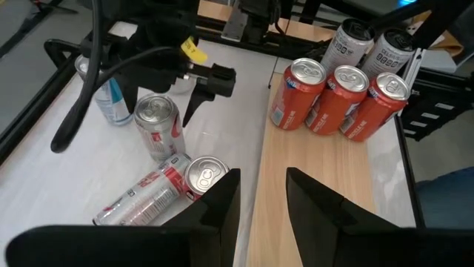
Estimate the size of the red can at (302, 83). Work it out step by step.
Physical size ≈ 12.5 cm
Edge pixels: (284, 128), (312, 59)
Size in the image = √((312 - 284)² + (128 - 59)²) = 74 px
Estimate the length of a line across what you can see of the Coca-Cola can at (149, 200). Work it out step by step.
Physical size ≈ 5.4 cm
Edge pixels: (136, 184), (159, 213)
Size in the image = √((159 - 136)² + (213 - 184)²) = 37 px
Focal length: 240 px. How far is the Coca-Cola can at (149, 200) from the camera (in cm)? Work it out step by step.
Distance from the camera = focal length · physical size / size in the image = 240 · 5.4 / 37 = 35.0 cm
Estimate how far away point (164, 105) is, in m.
0.348
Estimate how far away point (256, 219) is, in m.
0.362
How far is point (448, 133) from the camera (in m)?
1.682
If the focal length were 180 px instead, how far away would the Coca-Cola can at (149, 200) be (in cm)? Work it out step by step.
Distance from the camera = focal length · physical size / size in the image = 180 · 5.4 / 37 = 26.3 cm
